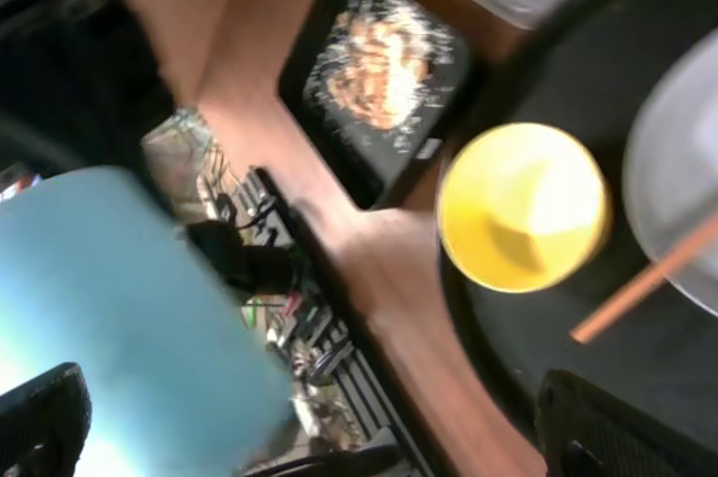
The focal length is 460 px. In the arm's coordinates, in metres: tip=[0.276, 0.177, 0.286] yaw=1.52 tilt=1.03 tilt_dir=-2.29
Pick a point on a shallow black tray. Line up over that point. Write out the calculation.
Shallow black tray: at (377, 172)
Going straight down, the gripper lands at: (706, 322)
Error right in the picture: about -0.273 m
Error up in the picture: about 0.142 m
Picture right, in the arm's axes = (cos(yaw), sin(yaw)) = (cos(1.52), sin(1.52)) = (0.051, 0.999)
Picture up, in the arm's axes = (-sin(yaw), cos(yaw)) = (-0.999, 0.051)
Move = error right * picture right + error up * picture up = -0.273 * (0.051, 0.999) + 0.142 * (-0.999, 0.051) = (-0.156, -0.265) m
Goal = tip + move = (0.276, 0.177) + (-0.156, -0.265) = (0.120, -0.088) m
Distance to move = sqrt((-0.156)^2 + (-0.265)^2) = 0.308 m
Lined up before moving (within 0.02 m)? 0.308 >= 0.02, so no
